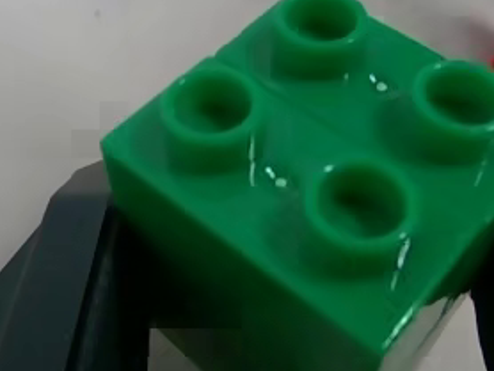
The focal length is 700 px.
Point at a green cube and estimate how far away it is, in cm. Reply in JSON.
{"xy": [322, 181], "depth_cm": 6.8}
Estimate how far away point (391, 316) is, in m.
0.062
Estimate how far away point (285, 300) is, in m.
0.066
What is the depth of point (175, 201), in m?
0.069
